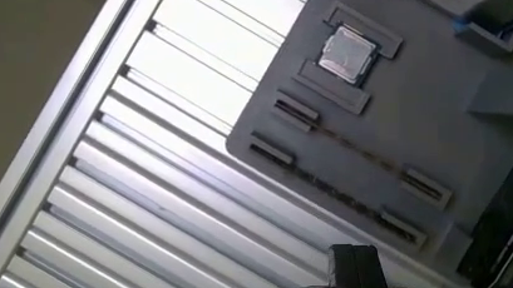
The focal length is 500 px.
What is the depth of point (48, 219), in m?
0.37
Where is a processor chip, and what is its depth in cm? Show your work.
Pixel: (349, 53)
Edges: (327, 42), (367, 67)
Span in the image = √((367 − 327)² + (67 − 42)²) = 47 px
Physical span ≈ 3.4 cm
Depth = focal length × physical span / span in the image = 500 × 3.4 / 47 = 36.2 cm
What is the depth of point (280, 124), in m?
0.37
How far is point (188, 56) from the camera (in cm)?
37.3
